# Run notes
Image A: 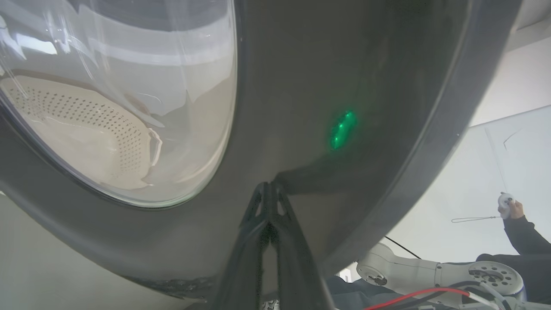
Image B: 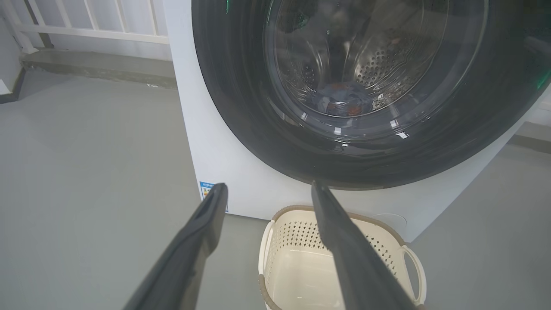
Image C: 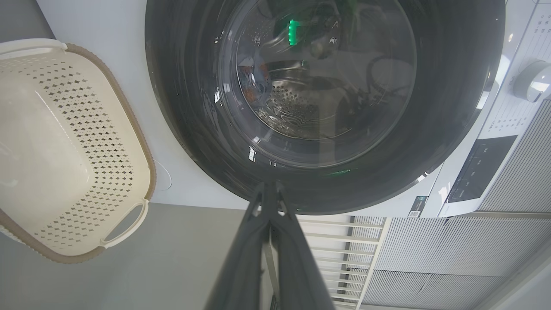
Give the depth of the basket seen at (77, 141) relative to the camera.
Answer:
The basket seen at (77, 141) sits about 38.8 cm away.
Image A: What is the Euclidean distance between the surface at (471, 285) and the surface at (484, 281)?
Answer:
Roughly 2.0 cm.
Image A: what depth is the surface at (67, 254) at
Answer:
The depth is 39.5 cm.
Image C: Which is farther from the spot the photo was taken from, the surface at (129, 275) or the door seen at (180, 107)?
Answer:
The surface at (129, 275), by depth.
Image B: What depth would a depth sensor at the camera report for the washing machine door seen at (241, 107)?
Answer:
It's roughly 34.9 cm from the lens.
